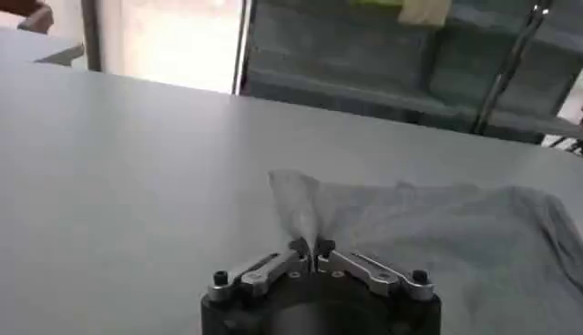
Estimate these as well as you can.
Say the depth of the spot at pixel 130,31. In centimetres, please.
145.2 cm

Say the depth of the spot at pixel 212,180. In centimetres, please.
29.8 cm

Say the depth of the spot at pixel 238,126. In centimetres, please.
43.1 cm

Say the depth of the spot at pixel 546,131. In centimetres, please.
142.0 cm

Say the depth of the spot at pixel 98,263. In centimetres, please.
18.9 cm

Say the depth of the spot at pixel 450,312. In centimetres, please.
19.7 cm

